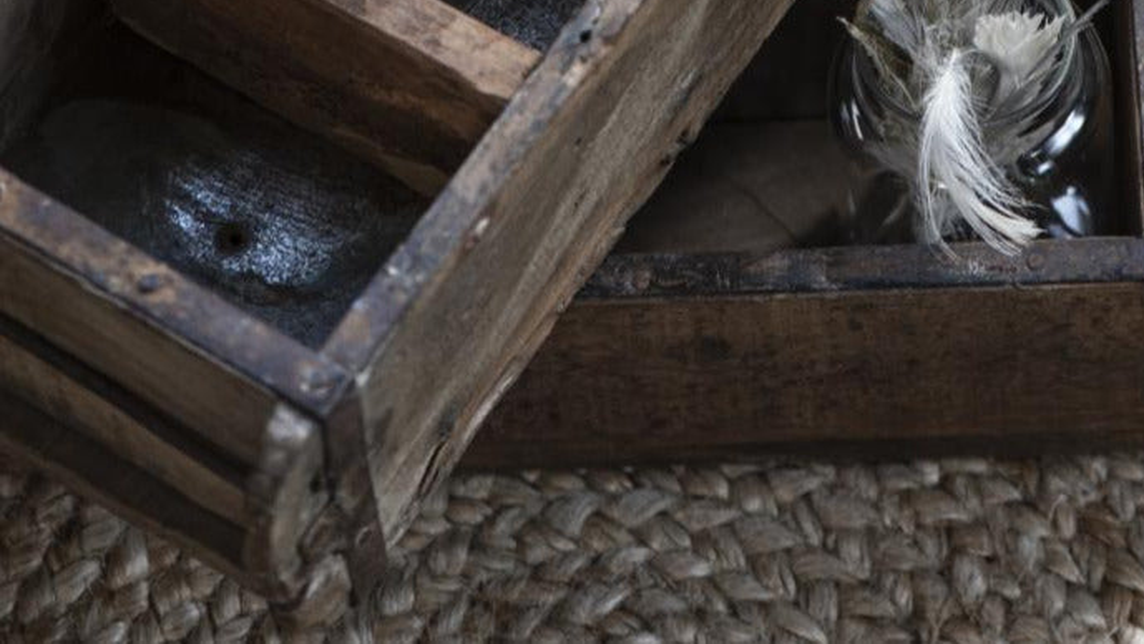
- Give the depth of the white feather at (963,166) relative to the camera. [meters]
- 1.054 m
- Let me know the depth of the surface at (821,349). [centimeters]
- 109.6 cm
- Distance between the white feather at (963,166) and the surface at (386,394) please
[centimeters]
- 17.4 cm
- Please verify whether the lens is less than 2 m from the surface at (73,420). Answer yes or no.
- yes
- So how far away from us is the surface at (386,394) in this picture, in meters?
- 0.955 m
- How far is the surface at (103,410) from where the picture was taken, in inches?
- 38.7 in
